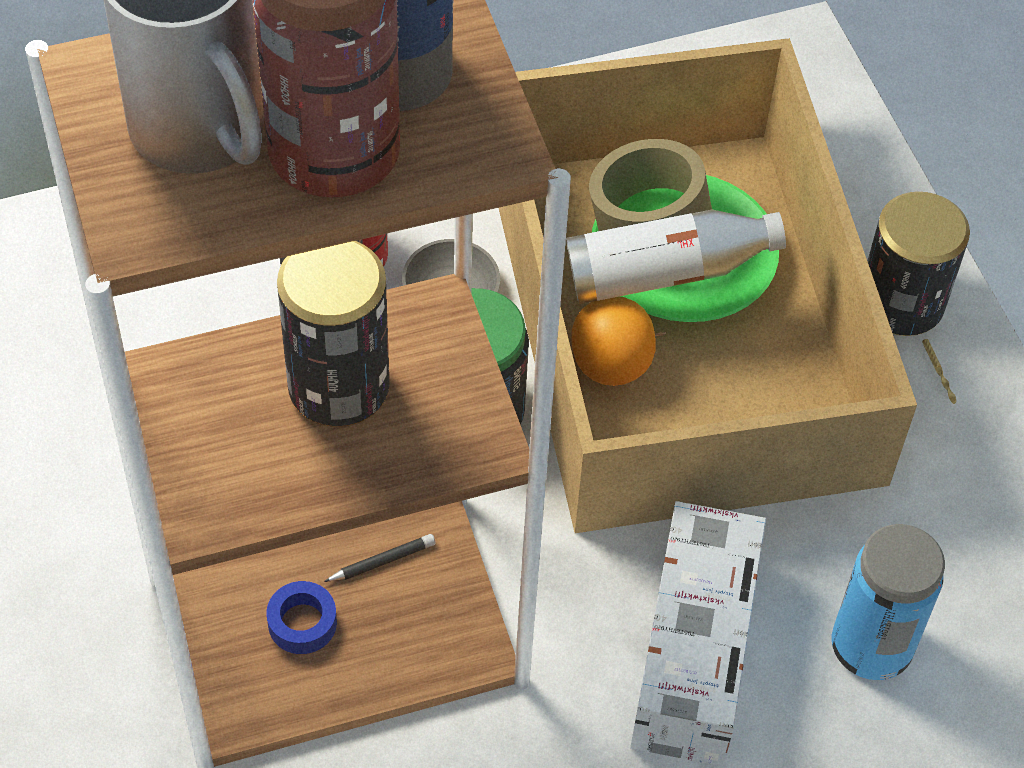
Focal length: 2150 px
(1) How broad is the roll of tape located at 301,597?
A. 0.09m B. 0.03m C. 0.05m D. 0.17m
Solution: C.
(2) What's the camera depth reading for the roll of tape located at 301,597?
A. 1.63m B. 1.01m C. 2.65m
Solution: A.
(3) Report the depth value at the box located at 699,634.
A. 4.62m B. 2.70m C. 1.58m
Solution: C.
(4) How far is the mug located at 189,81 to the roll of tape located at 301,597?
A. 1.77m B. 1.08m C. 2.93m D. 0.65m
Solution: D.
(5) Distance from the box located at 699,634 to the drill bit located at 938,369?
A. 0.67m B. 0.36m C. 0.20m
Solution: B.
